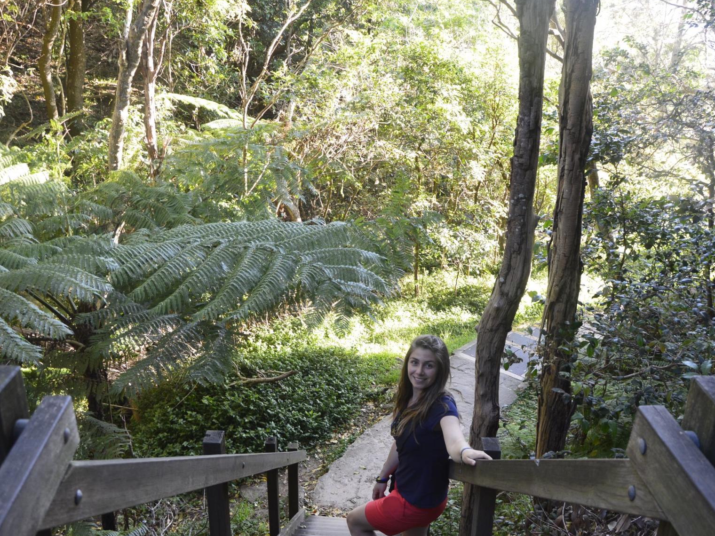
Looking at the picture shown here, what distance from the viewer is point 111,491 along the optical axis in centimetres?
125

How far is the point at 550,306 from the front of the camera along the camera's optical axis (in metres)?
4.08

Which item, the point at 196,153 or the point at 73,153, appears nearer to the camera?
the point at 196,153

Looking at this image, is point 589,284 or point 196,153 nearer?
point 196,153

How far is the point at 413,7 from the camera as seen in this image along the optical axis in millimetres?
14210

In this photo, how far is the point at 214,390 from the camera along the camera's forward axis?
828cm

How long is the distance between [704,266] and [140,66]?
8431 millimetres

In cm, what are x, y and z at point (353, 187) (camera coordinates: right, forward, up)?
(-12, 1412, 194)

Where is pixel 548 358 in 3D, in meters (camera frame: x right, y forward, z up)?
(1.32, 4.06, -0.63)

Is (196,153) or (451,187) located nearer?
(196,153)

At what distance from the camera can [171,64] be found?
41.0ft

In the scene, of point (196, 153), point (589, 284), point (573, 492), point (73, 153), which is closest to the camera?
point (573, 492)

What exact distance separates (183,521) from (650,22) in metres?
26.7

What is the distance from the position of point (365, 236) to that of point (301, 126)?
7411 mm

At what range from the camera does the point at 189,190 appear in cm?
586

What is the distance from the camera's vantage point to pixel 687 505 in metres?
1.01

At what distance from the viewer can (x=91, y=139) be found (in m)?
10.2

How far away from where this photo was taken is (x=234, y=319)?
11.1 feet

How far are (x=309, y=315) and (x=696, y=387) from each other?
2499 mm

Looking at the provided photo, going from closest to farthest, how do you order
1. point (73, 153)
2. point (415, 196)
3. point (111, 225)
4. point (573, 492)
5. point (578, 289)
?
point (573, 492) < point (578, 289) < point (111, 225) < point (73, 153) < point (415, 196)

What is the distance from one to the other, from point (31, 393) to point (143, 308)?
2.79 ft

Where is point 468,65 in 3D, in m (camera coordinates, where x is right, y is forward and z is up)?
(2.61, 13.97, 4.78)

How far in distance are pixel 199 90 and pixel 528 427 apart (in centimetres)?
1008
